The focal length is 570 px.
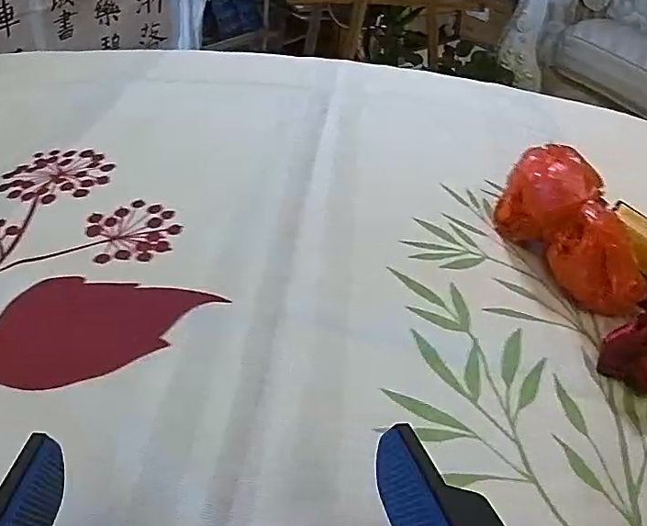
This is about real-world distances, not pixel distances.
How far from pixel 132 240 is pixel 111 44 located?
37.37 inches

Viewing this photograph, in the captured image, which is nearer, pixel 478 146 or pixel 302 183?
pixel 302 183

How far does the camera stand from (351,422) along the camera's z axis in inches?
6.41

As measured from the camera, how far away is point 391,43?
1.461 m

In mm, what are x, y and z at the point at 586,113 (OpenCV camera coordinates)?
(210, -117, 397)

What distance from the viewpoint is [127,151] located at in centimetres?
27.3

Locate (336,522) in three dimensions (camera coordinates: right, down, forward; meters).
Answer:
(0.005, 0.067, 0.137)

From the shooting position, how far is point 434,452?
158mm

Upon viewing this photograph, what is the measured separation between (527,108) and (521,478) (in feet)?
0.989

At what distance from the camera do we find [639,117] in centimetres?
144.3

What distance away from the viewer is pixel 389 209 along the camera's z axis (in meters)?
0.254

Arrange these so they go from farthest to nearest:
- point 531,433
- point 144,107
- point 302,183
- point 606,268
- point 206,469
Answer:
point 144,107, point 302,183, point 606,268, point 531,433, point 206,469

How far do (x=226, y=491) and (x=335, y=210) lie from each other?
0.141m

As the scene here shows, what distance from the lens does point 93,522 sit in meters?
0.125

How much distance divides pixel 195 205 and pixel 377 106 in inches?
6.22

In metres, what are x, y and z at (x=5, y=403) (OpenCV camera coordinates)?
(-0.096, 0.043, 0.148)

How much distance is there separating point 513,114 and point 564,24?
56.75 inches

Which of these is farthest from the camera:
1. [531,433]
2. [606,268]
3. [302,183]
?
[302,183]

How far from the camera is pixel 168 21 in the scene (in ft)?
3.526

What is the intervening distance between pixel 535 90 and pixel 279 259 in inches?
65.63

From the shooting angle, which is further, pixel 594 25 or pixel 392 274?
pixel 594 25

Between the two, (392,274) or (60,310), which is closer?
(60,310)

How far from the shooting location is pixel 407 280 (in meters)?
0.217
